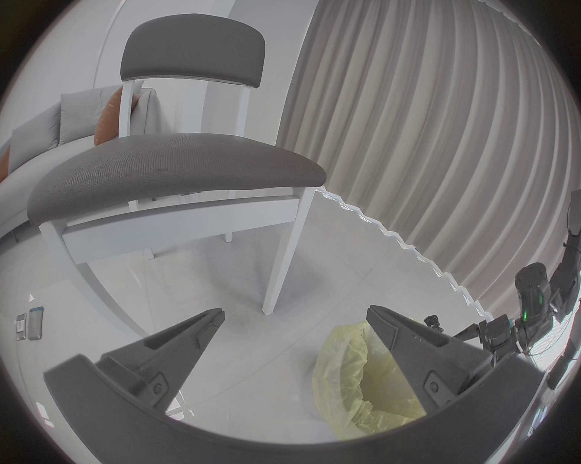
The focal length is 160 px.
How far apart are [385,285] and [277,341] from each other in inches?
22.90

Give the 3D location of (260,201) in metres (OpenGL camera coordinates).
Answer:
(-0.044, 0.042, -0.210)

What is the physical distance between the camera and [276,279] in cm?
34.8

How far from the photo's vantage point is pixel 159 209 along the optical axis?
13.7cm

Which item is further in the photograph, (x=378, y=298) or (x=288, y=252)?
(x=378, y=298)

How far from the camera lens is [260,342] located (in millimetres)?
380

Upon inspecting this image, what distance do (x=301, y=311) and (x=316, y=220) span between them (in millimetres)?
662

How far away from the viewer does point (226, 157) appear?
0.481ft

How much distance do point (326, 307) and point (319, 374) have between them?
36.4 cm

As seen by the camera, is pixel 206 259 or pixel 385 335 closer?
pixel 385 335

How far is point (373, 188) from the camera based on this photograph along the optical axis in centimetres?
120.0

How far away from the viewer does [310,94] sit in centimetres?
136.6

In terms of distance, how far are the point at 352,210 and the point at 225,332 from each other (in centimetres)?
136.2

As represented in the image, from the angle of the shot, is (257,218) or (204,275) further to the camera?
(204,275)

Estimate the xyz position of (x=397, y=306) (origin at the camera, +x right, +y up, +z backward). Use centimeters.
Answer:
(48.1, -33.9, -58.9)

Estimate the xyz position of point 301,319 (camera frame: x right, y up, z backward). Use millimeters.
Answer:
(31, -285, -470)

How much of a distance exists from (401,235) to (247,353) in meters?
1.306

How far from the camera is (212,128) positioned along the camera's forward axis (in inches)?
51.80

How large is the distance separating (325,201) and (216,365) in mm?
1351

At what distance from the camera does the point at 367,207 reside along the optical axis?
4.129 ft

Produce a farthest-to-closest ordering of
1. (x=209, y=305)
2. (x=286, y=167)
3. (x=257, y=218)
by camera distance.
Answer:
(x=209, y=305) > (x=257, y=218) > (x=286, y=167)

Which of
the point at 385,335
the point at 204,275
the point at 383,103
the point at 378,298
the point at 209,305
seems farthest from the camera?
the point at 383,103

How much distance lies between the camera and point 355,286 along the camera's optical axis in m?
0.637
